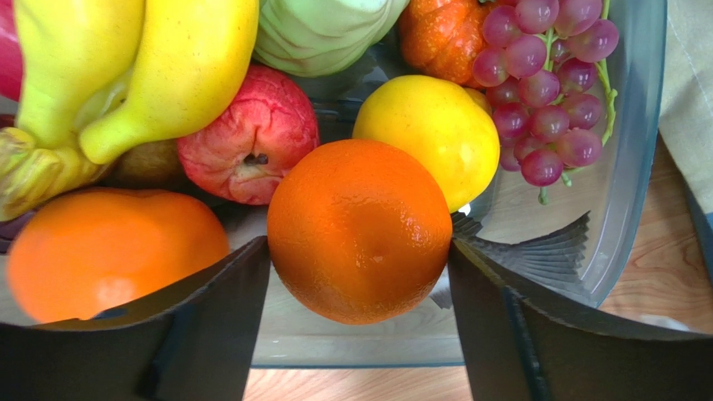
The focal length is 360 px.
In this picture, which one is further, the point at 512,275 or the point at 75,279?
the point at 75,279

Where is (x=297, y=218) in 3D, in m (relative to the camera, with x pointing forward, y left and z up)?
(0.124, 0.022, -0.005)

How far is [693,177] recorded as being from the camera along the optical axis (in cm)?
20.2

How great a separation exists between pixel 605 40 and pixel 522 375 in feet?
0.526

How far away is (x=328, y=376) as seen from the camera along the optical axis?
9.82 inches

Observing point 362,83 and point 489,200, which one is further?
point 489,200

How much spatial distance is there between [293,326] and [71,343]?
13.5 cm

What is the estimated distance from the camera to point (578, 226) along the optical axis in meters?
0.185

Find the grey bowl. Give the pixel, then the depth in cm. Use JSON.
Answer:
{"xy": [637, 167], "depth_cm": 17.4}

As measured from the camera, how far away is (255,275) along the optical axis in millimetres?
127

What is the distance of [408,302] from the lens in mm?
130

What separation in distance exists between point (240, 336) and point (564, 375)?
88 mm

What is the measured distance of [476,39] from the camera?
0.179 m

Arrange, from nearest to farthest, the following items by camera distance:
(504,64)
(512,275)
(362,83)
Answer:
1. (512,275)
2. (504,64)
3. (362,83)

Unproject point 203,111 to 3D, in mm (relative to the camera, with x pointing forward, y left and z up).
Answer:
(132, 58, 34)

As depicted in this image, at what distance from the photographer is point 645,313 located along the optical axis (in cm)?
26.9

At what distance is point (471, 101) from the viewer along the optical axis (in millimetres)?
178

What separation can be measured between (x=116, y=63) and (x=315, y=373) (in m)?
0.215
